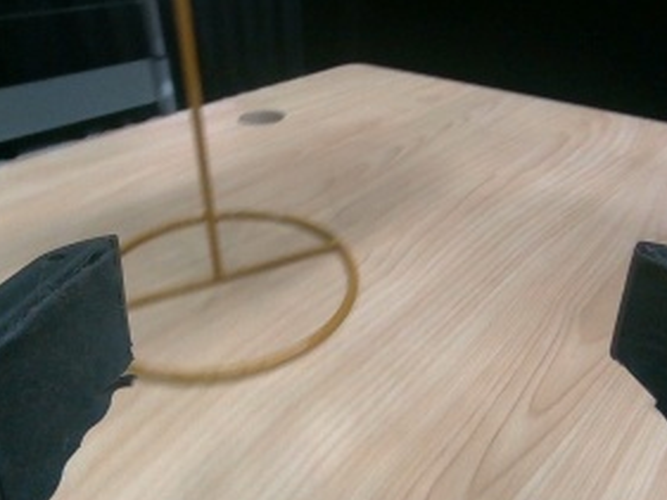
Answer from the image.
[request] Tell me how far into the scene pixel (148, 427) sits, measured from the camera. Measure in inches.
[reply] ~8.5 inches
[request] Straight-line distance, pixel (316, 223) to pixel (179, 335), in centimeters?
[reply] ~13.3 centimeters
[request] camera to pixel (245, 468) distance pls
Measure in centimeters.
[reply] ~20.0 centimeters
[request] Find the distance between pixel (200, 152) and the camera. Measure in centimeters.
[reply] ~25.6 centimeters
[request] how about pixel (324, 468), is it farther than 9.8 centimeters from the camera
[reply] yep
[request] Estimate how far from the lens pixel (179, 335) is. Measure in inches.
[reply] ~10.4 inches
